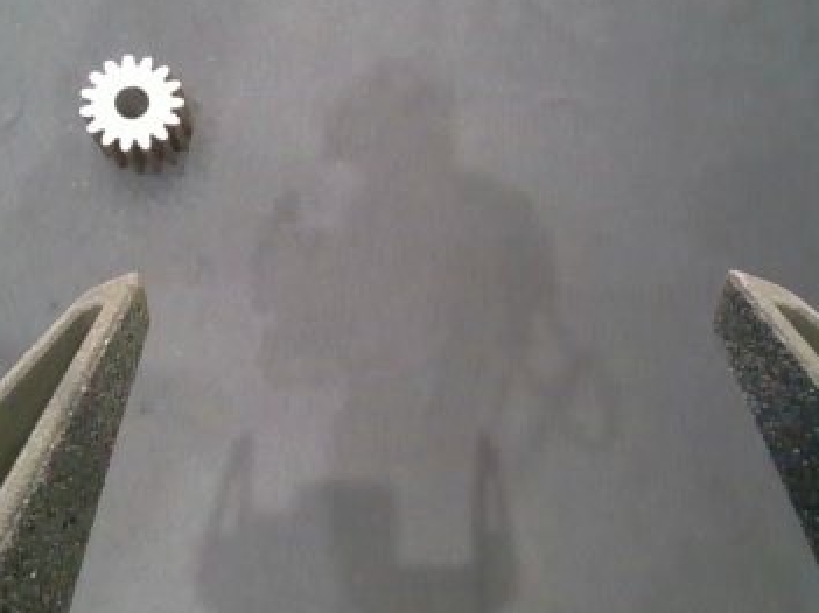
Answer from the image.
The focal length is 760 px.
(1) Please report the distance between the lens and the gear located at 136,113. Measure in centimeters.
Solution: 32.4 cm
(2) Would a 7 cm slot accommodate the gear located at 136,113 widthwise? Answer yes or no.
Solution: yes
